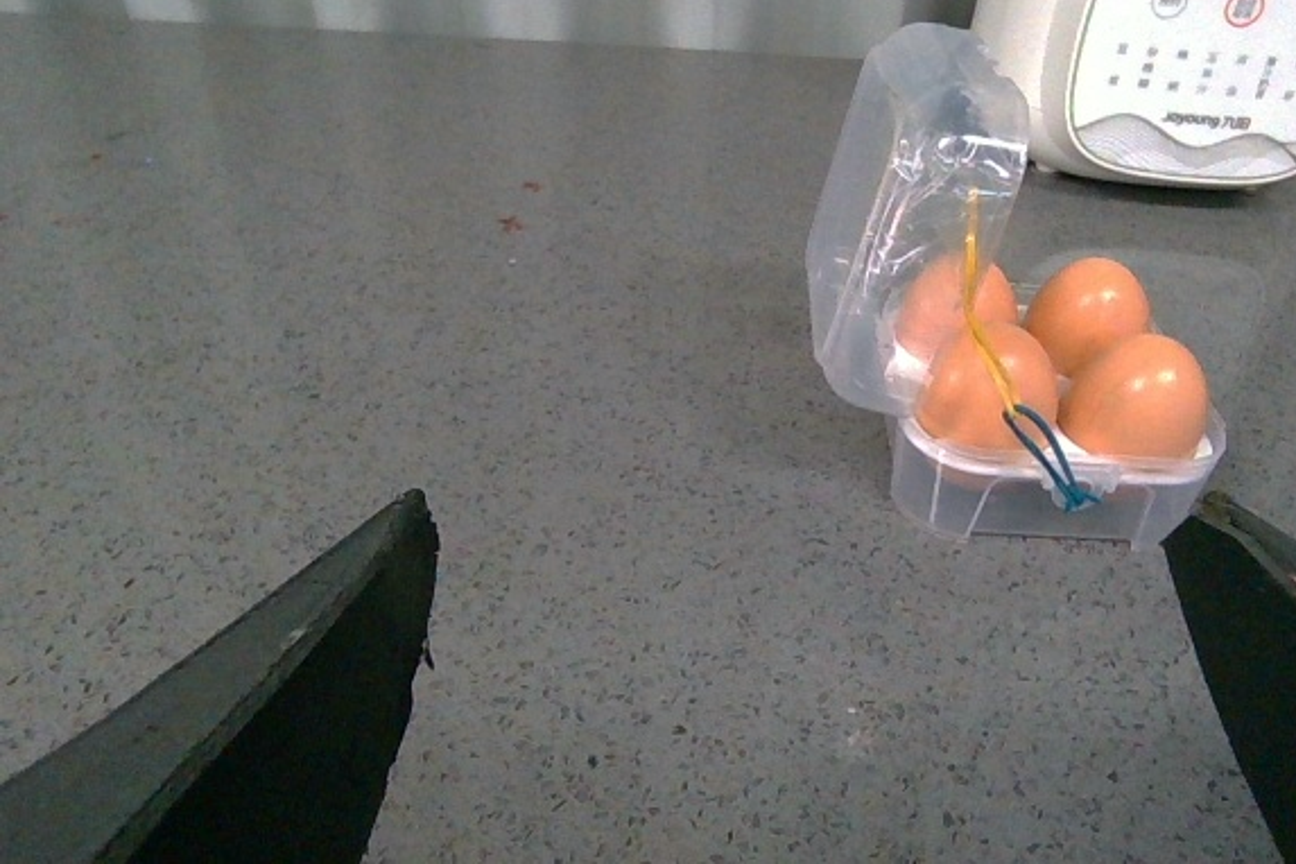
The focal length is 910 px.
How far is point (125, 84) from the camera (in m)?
0.60
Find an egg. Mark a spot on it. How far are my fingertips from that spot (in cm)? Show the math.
Where the fingertips would meet: at (802, 525), depth: about 10.2 cm
Egg: at (1138, 401), depth: about 25.6 cm
Forward = object depth - fingertip depth = 25.6 - 10.2 = 15.4 cm
Right of the fingertips: about 11.0 cm
Down from the fingertips: about -0.2 cm
Distance = sqrt(forward^2 + right^2 + down^2) = sqrt(15.4^2 + 11.0^2 + (-0.2)^2) = 18.9 cm
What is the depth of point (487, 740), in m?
0.21
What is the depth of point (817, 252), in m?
0.27
